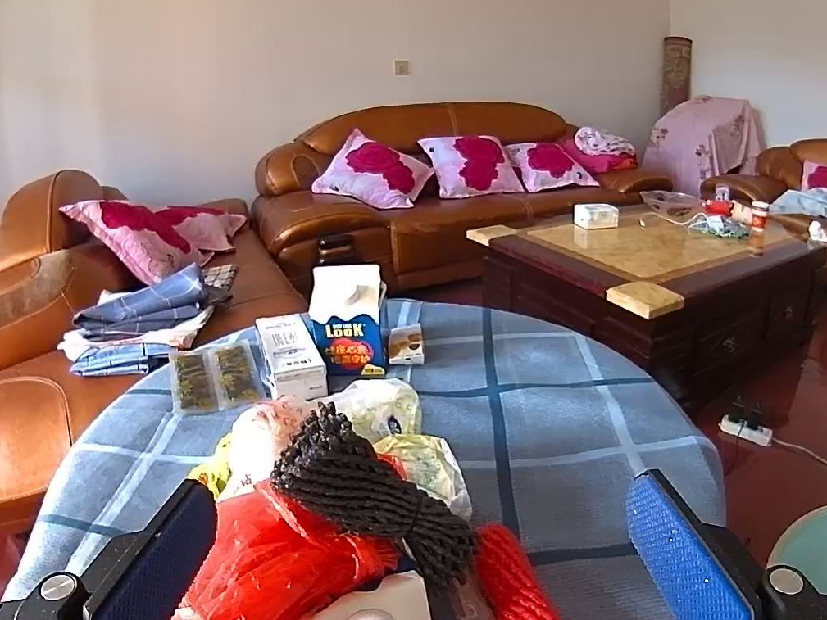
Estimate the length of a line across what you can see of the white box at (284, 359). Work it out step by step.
Physical size ≈ 5.5 cm
Endpoints: (265, 364), (319, 351)
Size in the image = √((319 - 265)² + (364 - 351)²) = 56 px
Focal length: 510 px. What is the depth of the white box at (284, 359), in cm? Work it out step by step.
Distance from the camera = focal length · physical size / size in the image = 510 · 5.5 / 56 = 50.1 cm
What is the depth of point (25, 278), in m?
1.126
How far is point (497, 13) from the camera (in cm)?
282.1
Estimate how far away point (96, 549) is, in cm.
29.6
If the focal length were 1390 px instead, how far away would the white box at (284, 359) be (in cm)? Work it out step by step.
Distance from the camera = focal length · physical size / size in the image = 1390 · 5.5 / 56 = 136.5 cm
